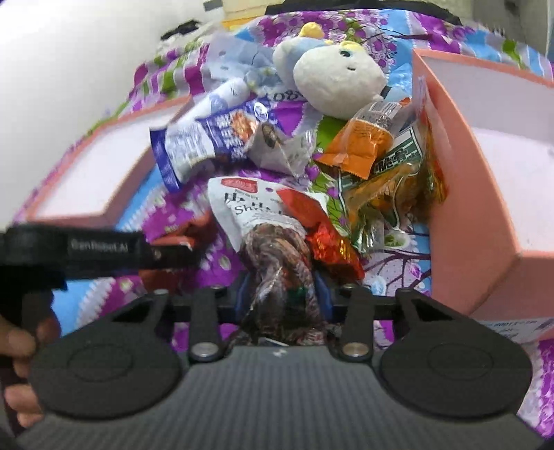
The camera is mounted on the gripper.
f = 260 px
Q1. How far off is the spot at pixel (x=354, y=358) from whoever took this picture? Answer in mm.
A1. 53

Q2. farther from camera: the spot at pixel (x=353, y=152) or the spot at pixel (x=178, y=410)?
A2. spot at pixel (x=353, y=152)

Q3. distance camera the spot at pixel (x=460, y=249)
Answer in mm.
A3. 121

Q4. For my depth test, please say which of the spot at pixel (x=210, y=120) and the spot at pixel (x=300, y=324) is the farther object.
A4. spot at pixel (x=210, y=120)

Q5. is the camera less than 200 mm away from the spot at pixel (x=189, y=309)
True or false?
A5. True.

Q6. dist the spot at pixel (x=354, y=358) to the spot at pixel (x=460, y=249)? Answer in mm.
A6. 111

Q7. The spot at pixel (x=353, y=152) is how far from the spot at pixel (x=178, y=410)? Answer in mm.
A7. 263

